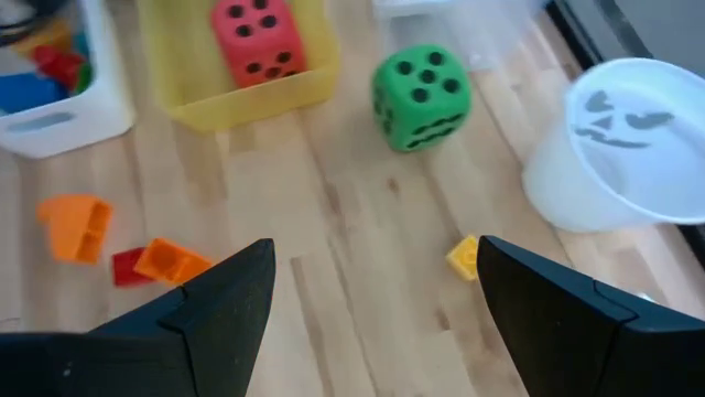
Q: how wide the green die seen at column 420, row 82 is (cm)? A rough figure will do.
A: 10
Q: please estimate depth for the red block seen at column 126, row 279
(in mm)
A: 332
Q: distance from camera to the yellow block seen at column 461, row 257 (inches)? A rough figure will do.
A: 13
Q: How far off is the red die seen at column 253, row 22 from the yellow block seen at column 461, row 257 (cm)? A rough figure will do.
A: 30
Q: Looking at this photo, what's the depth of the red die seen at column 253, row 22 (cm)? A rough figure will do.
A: 35
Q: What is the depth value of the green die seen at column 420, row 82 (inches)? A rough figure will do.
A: 13
